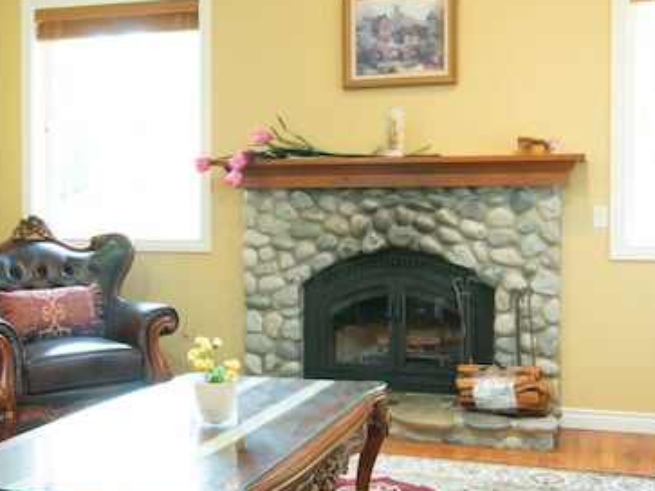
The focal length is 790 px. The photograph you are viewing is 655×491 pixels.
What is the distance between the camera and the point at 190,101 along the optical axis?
4864 mm

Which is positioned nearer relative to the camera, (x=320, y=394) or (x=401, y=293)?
(x=320, y=394)

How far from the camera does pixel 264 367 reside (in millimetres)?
4598

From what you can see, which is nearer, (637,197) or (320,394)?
(320,394)

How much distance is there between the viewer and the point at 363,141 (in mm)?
4489

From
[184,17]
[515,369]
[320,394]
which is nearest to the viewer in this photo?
[320,394]

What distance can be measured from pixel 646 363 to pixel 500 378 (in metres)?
0.80

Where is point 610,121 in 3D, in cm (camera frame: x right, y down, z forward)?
(148, -65, 412)

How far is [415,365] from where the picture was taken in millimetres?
4458

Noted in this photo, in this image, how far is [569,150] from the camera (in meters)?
4.19

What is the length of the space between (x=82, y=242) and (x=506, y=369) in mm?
2724

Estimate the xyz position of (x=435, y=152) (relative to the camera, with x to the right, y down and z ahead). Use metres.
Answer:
(0.60, -0.51, 4.38)

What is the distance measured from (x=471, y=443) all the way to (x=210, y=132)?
2321 mm

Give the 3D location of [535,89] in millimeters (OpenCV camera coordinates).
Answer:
(1109, -835, 4224)

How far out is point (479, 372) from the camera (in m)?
4.08

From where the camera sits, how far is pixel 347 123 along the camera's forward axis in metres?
4.52

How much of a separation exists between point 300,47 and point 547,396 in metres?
2.36

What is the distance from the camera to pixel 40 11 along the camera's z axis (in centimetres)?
505

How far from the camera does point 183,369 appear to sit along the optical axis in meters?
4.89

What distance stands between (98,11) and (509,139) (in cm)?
265

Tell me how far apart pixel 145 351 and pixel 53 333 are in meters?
0.50

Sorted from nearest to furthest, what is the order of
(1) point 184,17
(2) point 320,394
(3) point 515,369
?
(2) point 320,394 → (3) point 515,369 → (1) point 184,17
